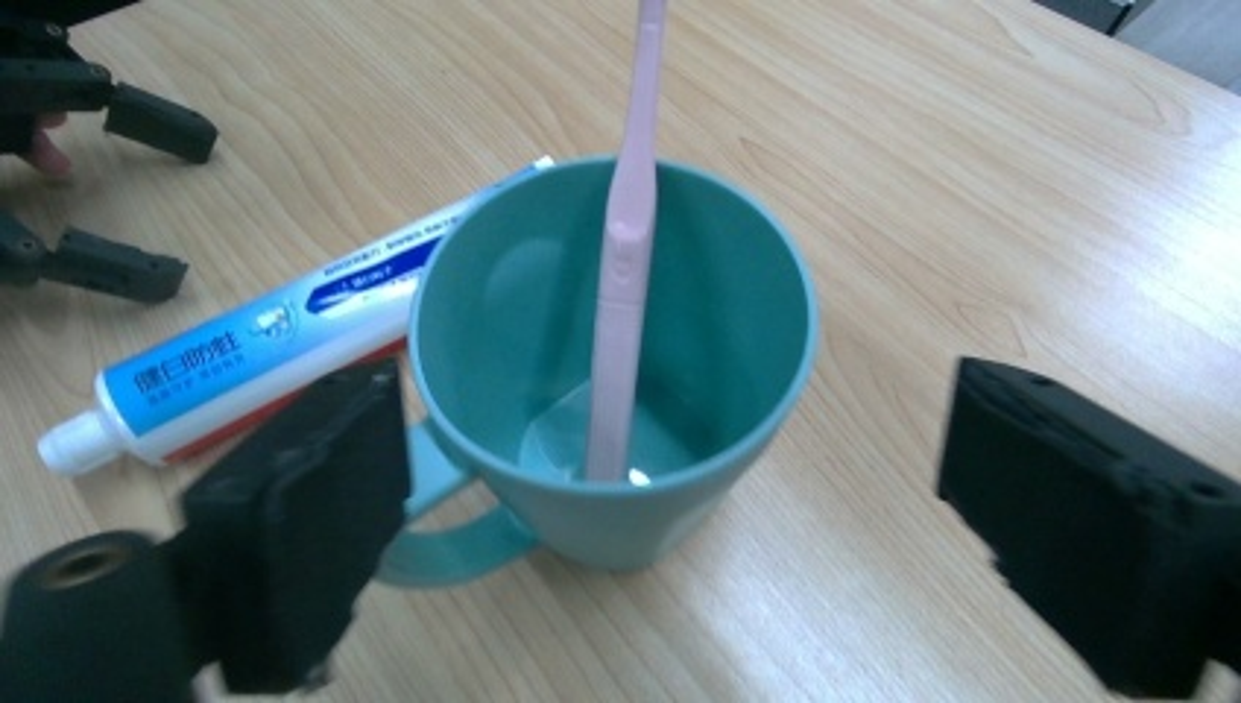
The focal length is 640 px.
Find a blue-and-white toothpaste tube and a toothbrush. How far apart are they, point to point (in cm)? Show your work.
Blue-and-white toothpaste tube: pixel (191, 391), depth ≈ 20.7 cm
Toothbrush: pixel (630, 194), depth ≈ 15.7 cm
Offset across the image ≈ 15.2 cm
Depth offset = 20.7 − 15.7 = 5.0 cm
Straight-line distance = √(offset across the image² + depth offset²) = √(15.2² + 5.0²) = 16.0 cm
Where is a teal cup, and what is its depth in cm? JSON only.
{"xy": [501, 323], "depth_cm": 18.2}
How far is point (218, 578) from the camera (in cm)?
6.1
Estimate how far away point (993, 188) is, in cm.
28.7
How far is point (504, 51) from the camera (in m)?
0.35
